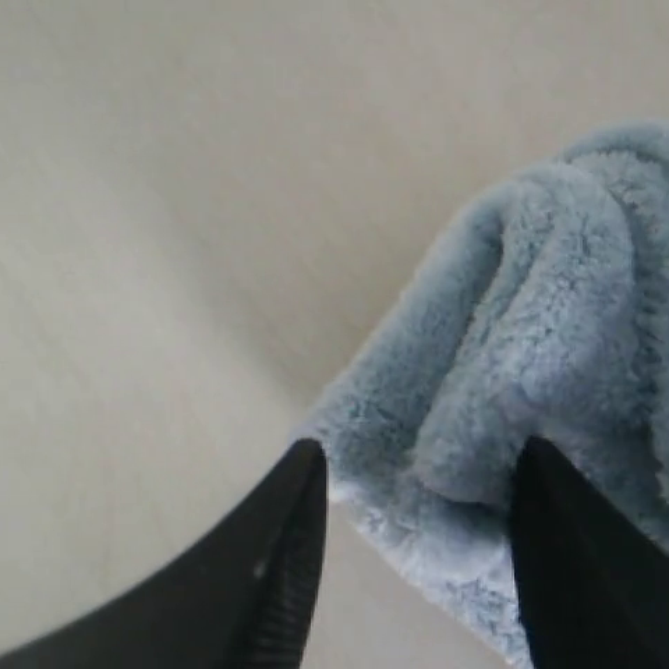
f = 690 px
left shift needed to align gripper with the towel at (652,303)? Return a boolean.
False
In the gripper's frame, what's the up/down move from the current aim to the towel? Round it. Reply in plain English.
Looks like 1 inch up.
